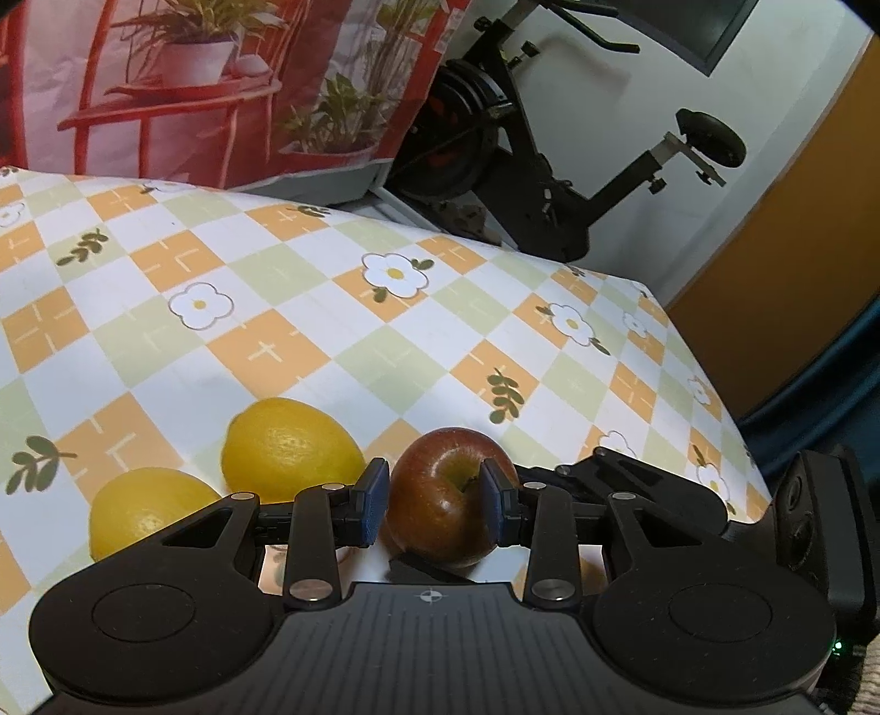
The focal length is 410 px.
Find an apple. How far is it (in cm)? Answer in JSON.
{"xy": [435, 515], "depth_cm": 15.0}
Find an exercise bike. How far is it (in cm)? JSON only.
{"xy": [450, 155], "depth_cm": 115.1}
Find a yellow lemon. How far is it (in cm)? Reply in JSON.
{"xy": [282, 447], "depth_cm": 14.9}
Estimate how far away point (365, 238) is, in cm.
34.3
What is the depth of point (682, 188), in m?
1.04
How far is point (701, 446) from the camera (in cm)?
35.4
